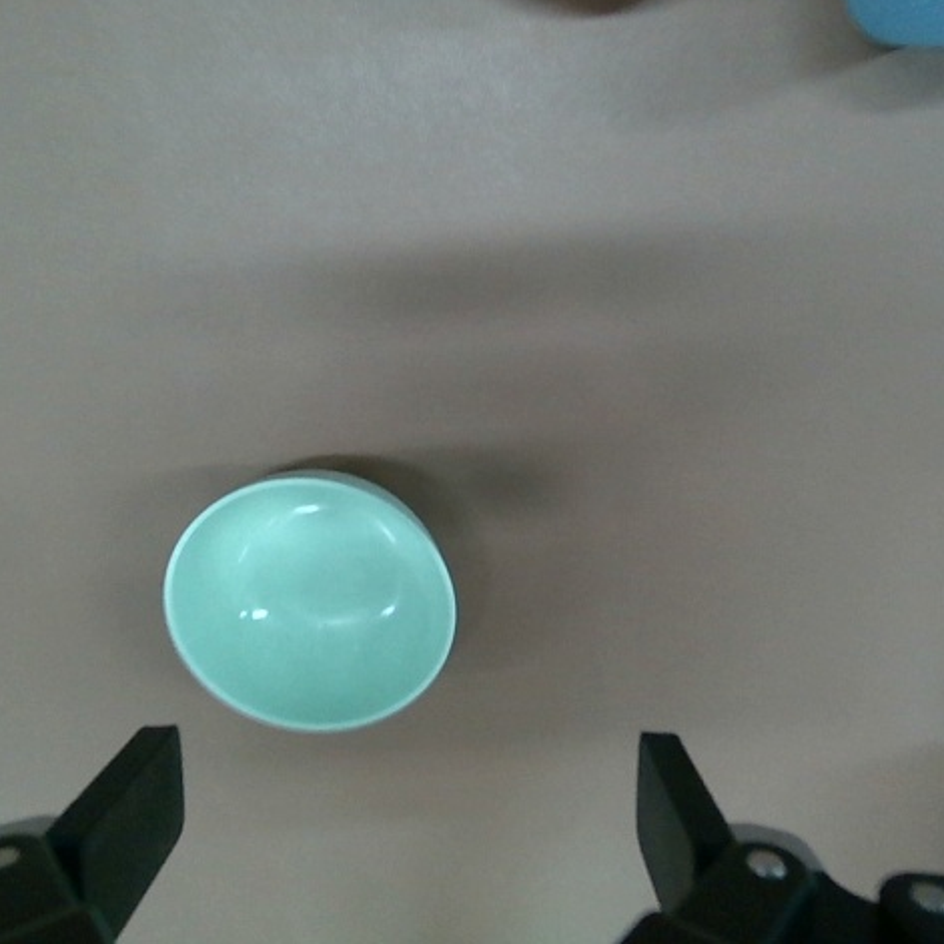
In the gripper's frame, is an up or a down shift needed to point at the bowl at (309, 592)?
Down

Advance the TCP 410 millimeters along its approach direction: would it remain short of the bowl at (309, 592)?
No

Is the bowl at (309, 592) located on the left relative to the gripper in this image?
Yes

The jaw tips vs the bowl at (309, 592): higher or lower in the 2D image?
Lower

